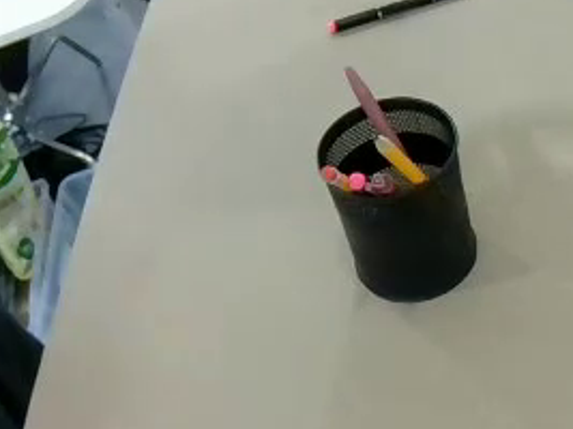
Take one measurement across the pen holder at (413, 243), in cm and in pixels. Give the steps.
Physical size ≈ 7.3 cm
Opposite edges: (341, 223), (460, 180)
Size in the image = √((460 − 341)² + (223 − 180)²) = 127 px
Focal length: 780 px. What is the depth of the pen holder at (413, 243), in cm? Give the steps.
Depth = focal length × physical size ÷ size in the image = 780 × 7.3 ÷ 127 = 44.8 cm
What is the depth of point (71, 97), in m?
2.54
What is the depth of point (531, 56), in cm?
59.7
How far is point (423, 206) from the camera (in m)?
0.42
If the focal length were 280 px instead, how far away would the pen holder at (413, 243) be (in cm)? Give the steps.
Depth = focal length × physical size ÷ size in the image = 280 × 7.3 ÷ 127 = 16.1 cm
